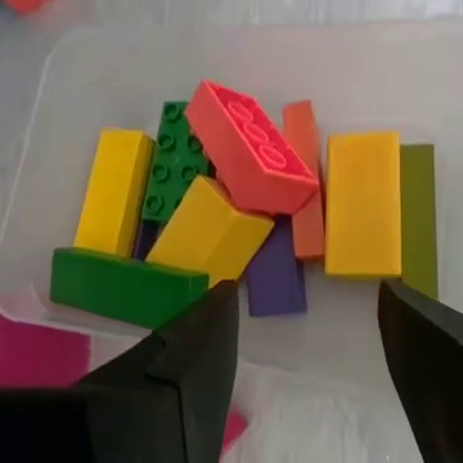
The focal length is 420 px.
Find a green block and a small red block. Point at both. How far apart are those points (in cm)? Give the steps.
Green block: pixel (134, 291), depth ≈ 16.7 cm
Small red block: pixel (269, 179), depth ≈ 16.5 cm
Difference in the image plane ≈ 6.9 cm
Depth difference = 16.7 − 16.5 = 0.2 cm
Straight-line distance = √(difference in the image plane² + depth difference²) = √(6.9² + 0.2²) = 6.9 cm
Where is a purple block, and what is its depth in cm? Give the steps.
Pixel: (274, 275)
Edge pixels: (271, 234), (278, 314)
Size in the image = √((278 − 271)² + (314 − 234)²) = 80 px
Real size ≈ 3.7 cm
Depth = focal length × real size ÷ size in the image = 420 × 3.7 ÷ 80 = 19.4 cm
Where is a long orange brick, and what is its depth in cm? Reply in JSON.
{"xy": [297, 113], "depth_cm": 19.2}
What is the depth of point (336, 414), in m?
0.190
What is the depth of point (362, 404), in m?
0.188
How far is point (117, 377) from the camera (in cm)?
6.0
